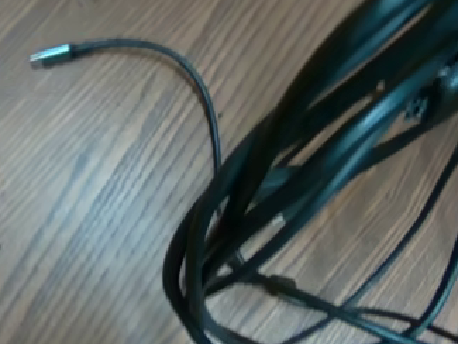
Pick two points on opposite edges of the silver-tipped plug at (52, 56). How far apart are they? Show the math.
Actual size ≈ 3.2 cm
Edge pixels: (29, 63), (73, 50)
Size in pixels = √((73 − 29)² + (63 − 50)²) = 46 px
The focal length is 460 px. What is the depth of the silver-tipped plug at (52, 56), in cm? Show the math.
Depth = focal length × actual size ÷ size in pixels = 460 × 3.2 ÷ 46 = 32.0 cm
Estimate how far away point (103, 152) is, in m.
0.319
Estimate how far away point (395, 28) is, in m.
0.095
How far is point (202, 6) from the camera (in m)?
0.349
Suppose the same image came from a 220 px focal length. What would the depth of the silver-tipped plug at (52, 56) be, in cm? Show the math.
Depth = focal length × actual size ÷ size in pixels = 220 × 3.2 ÷ 46 = 15.3 cm
